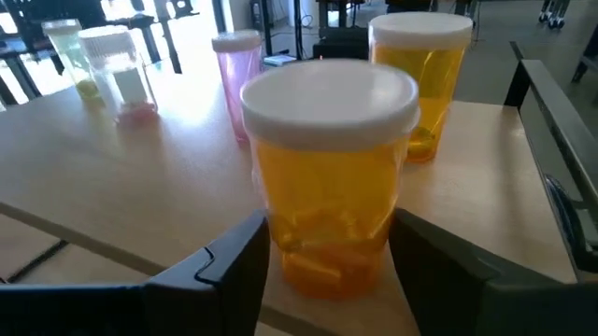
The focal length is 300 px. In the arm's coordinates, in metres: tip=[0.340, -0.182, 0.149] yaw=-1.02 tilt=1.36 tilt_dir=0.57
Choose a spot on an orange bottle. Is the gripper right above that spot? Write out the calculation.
Orange bottle: pixel (331, 187)
Spot straight below the gripper: (334, 220)
Offset right in the picture: about -0.001 m
Offset up in the picture: about -0.021 m (as if seen from straight overhead; perspective puts the point's pixel above the landing spot)
Picture right, in the arm's axes = (cos(yaw), sin(yaw)) = (cos(-1.02), sin(-1.02)) = (0.523, -0.852)
Picture up, in the arm's axes = (-sin(yaw), cos(yaw)) = (0.852, 0.523)
Move = offset right * picture right + offset up * picture up = -0.001 * (0.523, -0.852) + (-0.021) * (0.852, 0.523) = (-0.018, -0.010) m
New position = tip + move = (0.340, -0.182) + (-0.018, -0.010) = (0.322, -0.192) m
Length of the move = sqrt((-0.018)^2 + (-0.010)^2) = 0.021 m
Lined up (within 0.02 m)? 0.021 >= 0.02, so no
